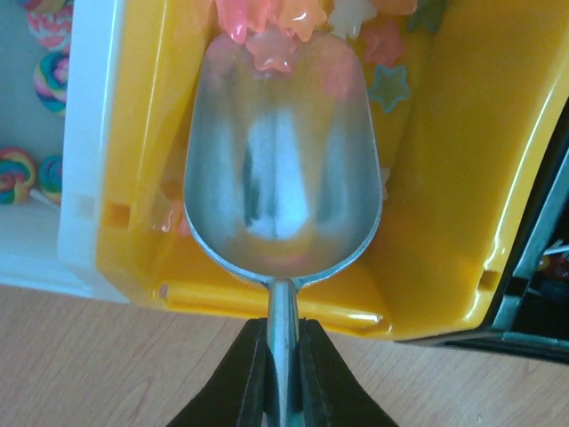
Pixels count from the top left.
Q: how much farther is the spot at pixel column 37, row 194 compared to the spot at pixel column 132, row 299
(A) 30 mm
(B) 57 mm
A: (A)
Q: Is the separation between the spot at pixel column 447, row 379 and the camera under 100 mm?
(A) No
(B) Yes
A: (A)
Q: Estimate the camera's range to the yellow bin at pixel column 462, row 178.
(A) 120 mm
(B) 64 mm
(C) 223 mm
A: (A)
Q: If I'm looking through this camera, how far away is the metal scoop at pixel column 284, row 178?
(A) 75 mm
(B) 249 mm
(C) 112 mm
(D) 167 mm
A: (C)
